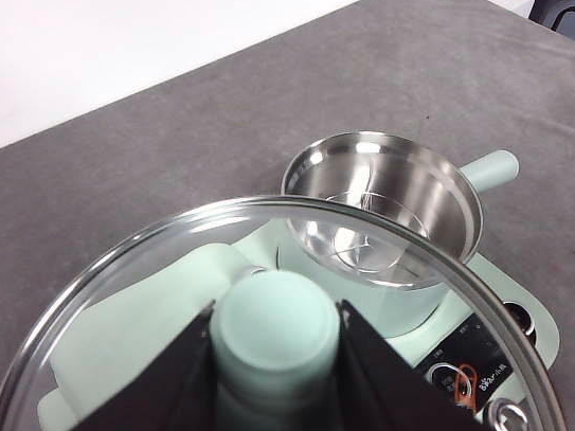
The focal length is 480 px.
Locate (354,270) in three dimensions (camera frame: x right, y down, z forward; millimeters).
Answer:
(47, 39, 341)

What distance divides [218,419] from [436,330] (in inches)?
12.98

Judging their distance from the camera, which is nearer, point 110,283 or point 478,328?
point 110,283

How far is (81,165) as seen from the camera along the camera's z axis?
22.53 inches

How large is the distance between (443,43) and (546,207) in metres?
0.35

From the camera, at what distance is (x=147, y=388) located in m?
0.08

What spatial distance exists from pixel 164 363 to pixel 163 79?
25.93 inches

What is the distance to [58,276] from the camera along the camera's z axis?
475 mm

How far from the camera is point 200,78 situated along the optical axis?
698mm

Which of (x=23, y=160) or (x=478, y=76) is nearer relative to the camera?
(x=23, y=160)

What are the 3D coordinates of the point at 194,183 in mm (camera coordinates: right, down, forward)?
(-111, -38, 566)

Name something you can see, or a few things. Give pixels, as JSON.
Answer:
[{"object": "glass lid", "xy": [120, 299]}]

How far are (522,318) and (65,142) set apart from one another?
0.54 meters

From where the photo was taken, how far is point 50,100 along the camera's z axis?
593 mm

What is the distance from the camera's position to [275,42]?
2.529 feet

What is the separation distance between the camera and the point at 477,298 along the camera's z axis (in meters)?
0.16

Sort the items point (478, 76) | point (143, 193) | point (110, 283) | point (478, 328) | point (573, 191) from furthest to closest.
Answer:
point (478, 76) > point (573, 191) > point (143, 193) > point (478, 328) > point (110, 283)

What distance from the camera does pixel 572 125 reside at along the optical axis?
684 mm
